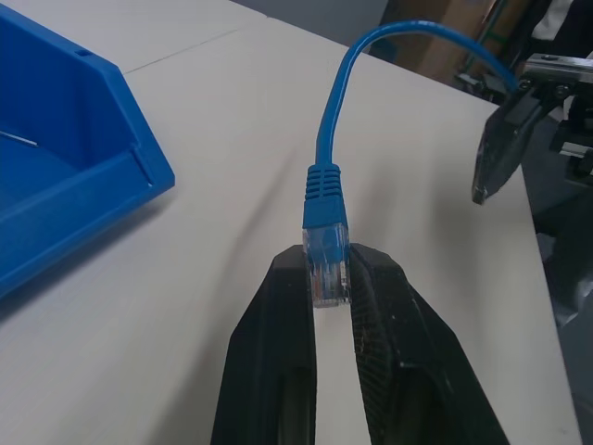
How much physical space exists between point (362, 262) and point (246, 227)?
0.542ft

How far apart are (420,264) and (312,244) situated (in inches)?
7.16

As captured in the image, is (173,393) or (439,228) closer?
(173,393)

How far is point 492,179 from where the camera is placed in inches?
5.28

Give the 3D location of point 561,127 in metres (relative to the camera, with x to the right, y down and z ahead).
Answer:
(0.143, -0.052, 0.195)

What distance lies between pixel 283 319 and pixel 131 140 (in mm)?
157

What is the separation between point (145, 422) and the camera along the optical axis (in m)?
0.146

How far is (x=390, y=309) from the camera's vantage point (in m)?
0.068

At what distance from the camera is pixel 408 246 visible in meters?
0.267

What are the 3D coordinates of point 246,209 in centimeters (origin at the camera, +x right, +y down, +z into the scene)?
(-3.4, -1.0, 25.2)

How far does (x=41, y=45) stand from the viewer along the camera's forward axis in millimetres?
187

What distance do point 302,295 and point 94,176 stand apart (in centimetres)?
13.6

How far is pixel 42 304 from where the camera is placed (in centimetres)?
16.8

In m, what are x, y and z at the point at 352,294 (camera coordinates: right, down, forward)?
(0.013, 0.017, 0.088)

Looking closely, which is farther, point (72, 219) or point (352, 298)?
point (72, 219)

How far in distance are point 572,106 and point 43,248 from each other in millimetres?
264

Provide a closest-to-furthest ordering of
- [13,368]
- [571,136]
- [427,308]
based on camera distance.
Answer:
[427,308], [13,368], [571,136]

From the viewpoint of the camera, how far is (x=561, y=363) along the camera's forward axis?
223 mm

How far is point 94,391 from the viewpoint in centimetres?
15.0

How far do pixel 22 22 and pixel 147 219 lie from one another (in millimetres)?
122

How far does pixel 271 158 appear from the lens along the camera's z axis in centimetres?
30.4

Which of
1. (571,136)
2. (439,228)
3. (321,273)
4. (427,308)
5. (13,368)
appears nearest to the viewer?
(427,308)
